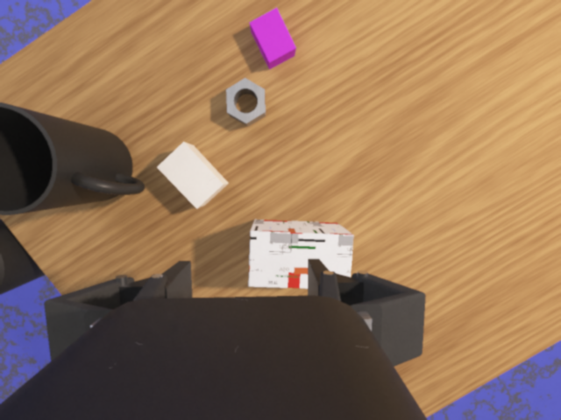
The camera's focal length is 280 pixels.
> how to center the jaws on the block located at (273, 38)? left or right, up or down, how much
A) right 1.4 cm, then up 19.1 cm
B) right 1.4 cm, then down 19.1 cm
A)
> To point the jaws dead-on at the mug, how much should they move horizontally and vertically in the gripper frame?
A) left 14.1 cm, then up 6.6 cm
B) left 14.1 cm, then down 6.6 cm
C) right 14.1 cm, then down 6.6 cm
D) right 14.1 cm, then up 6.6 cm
A)
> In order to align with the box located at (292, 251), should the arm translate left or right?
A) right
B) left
A)
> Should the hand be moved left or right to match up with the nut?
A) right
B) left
B)
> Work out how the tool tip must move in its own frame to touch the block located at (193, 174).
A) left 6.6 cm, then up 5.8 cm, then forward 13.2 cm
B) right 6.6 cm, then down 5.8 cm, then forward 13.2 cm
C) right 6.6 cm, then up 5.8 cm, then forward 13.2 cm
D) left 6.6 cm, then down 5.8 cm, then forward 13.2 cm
A)
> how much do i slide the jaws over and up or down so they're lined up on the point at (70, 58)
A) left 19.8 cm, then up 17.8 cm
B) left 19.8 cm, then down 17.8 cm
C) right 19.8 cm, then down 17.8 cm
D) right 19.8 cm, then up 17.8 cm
A)
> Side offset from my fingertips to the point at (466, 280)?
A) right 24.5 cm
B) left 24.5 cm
A)
